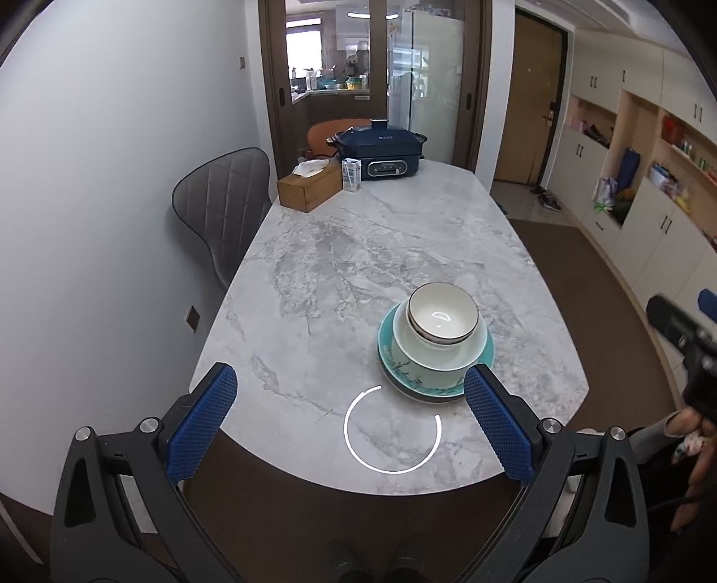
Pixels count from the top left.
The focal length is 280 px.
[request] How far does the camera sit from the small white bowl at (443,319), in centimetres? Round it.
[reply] Around 42 centimetres.
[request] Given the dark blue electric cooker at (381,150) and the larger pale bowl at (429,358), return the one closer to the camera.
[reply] That's the larger pale bowl.
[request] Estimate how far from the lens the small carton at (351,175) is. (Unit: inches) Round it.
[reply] That's 35 inches.
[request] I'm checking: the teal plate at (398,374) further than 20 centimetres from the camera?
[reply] yep
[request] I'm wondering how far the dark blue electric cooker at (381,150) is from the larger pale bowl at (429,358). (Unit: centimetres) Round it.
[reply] Roughly 79 centimetres in a straight line.
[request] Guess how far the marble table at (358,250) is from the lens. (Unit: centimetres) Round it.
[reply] Approximately 70 centimetres.
